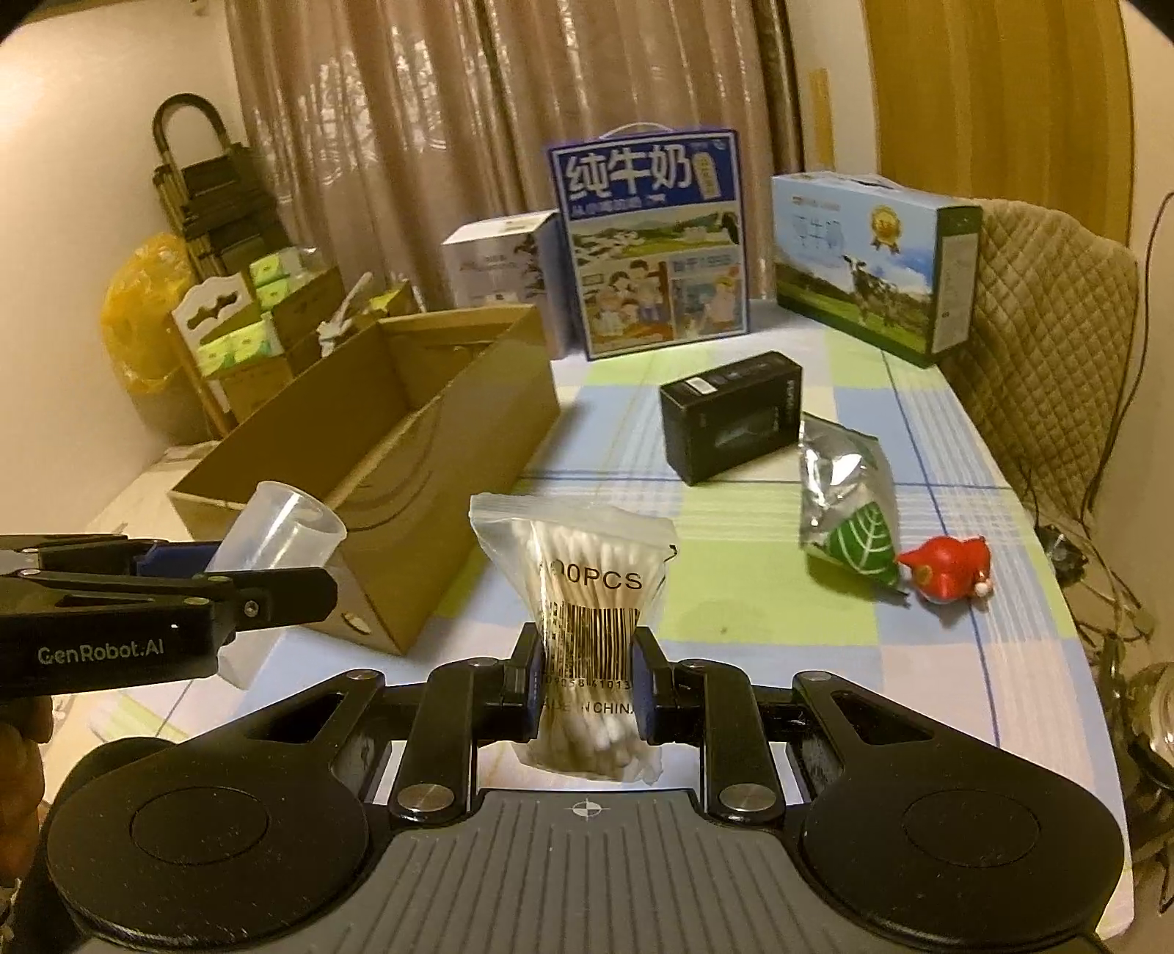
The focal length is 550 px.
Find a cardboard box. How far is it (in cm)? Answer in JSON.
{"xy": [874, 256], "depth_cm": 55.5}
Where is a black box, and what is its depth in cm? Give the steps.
Pixel: (727, 415)
Endpoints: (719, 367), (749, 460)
Size in pixels = sqrt((749 - 719)^2 + (460 - 367)^2) = 98 px
Actual size ≈ 8.7 cm
Distance = focal length * actual size / size in pixels = 550 * 8.7 / 98 = 48.8 cm
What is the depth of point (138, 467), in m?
1.366
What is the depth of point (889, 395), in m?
0.536
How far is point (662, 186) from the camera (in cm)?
55.8
